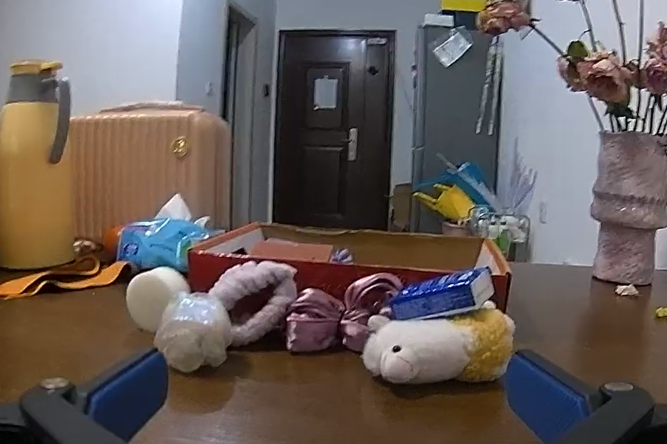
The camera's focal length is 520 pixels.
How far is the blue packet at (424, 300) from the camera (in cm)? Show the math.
Real span ≈ 8.9 cm
Edges: (386, 310), (493, 284)
Apparent span = √((493 − 386)² + (310 − 284)²) = 110 px
Depth = focal length × real span ÷ apparent span = 520 × 8.9 ÷ 110 = 42.1 cm
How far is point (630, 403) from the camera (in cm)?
8.2
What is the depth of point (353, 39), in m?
4.864
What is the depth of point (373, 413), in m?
0.346
